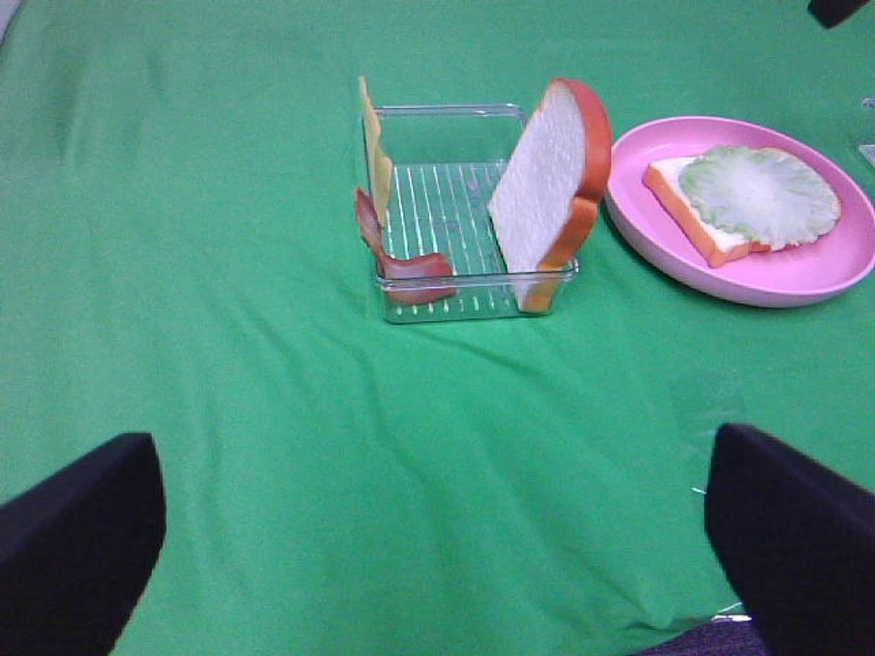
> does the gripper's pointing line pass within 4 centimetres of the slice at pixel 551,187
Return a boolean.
false
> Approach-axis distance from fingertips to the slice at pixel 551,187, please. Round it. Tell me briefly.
33 centimetres forward.
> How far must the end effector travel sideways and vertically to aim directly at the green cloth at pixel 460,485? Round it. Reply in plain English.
2 centimetres to the right and 17 centimetres down in the tool frame.
